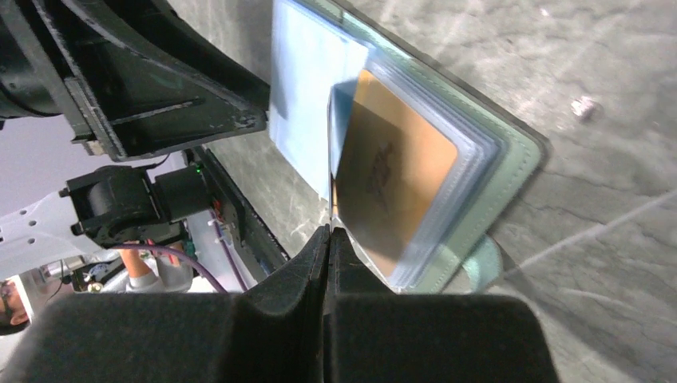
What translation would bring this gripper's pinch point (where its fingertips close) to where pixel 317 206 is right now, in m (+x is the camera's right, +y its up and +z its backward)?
(-0.013, 0.007, -0.094)

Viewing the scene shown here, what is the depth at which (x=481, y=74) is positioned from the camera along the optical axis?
11.2 centimetres

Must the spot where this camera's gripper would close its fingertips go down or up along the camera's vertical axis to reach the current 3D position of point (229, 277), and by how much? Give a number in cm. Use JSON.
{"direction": "down", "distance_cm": 13.8}

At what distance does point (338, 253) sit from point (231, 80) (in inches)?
6.46

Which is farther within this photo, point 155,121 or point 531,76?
point 155,121

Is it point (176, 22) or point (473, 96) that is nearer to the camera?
point (473, 96)

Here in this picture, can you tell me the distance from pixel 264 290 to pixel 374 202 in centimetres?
9.2

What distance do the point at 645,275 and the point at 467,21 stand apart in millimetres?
90

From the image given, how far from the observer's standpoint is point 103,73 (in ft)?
0.59

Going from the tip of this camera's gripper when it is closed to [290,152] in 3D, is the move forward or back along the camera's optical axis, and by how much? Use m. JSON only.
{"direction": "forward", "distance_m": 0.068}

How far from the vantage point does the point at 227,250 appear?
542 millimetres

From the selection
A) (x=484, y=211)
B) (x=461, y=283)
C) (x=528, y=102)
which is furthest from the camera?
(x=461, y=283)

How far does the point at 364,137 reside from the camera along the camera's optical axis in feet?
0.50

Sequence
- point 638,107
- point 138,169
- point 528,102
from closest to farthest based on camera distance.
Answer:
1. point 638,107
2. point 528,102
3. point 138,169

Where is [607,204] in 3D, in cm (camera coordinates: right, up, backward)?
(7.2, -0.4, -9.4)

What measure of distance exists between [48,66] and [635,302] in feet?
0.85

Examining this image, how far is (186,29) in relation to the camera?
0.704 ft

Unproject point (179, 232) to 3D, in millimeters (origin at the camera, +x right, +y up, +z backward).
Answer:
(-426, -110, -889)

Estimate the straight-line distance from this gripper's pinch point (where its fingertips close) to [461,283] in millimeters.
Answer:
61

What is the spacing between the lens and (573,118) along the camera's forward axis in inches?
3.72

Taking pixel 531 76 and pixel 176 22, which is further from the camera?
pixel 176 22

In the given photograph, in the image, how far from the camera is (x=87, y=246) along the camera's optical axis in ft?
1.23

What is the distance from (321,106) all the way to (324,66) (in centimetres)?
2.0

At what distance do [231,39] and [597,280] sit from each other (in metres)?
0.28

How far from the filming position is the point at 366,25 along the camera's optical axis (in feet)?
0.48

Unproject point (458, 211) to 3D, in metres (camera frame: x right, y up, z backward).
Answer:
(0.043, -0.008, -0.129)

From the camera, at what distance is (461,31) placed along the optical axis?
4.45 inches
